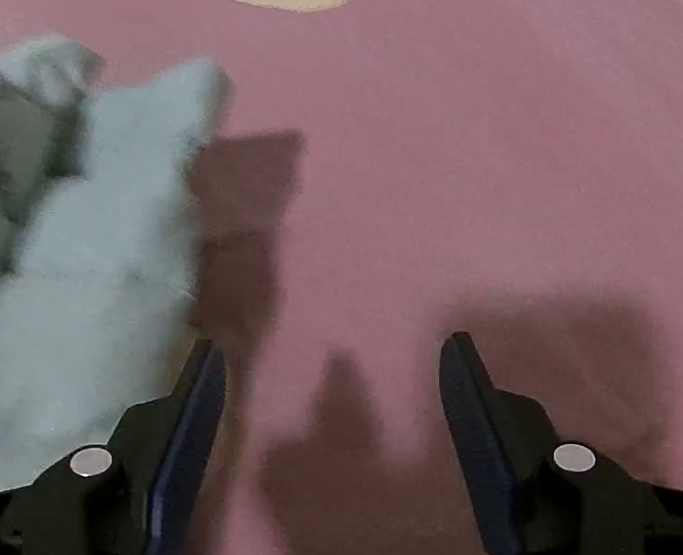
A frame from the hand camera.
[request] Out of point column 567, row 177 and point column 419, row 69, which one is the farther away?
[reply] point column 419, row 69
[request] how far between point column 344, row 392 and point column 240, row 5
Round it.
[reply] ~28 cm
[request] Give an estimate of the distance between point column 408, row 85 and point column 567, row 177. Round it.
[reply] ~10 cm
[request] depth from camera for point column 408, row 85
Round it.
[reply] ~30 cm
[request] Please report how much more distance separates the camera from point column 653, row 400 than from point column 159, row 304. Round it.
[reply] ~4 cm
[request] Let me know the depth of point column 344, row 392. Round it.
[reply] ~20 cm
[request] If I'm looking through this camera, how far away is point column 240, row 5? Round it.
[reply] ~35 cm
